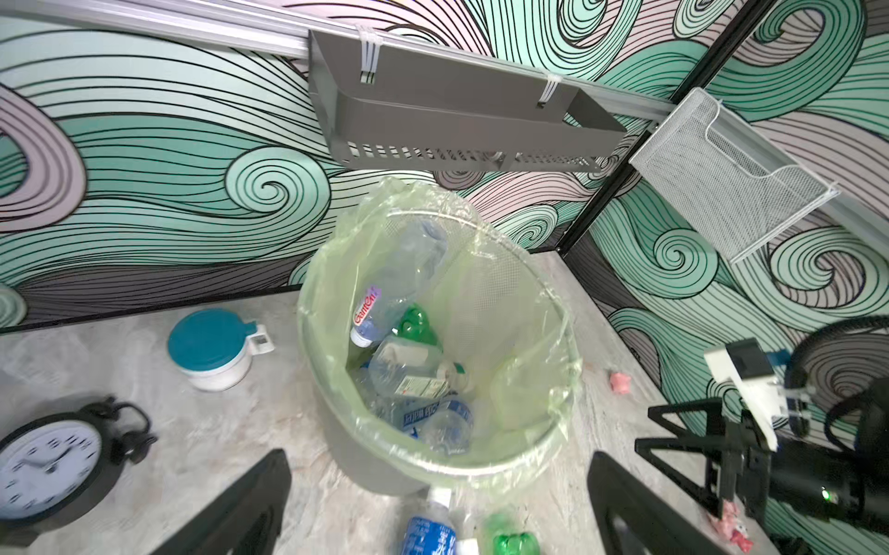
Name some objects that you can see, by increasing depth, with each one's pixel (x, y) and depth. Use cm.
gray metal basket: [417, 110]; 27.4 cm
clear plastic bottle: [431, 531]; 37.3 cm
clear plastic bottle: [406, 271]; 39.5 cm
white mug teal lid: [209, 340]; 40.4 cm
clear plastic bottle: [400, 367]; 40.4 cm
trash bin: [491, 312]; 40.6 cm
green plastic bottle: [415, 325]; 44.5 cm
white mesh basket: [738, 190]; 53.2 cm
pink crumpled paper: [620, 382]; 65.2 cm

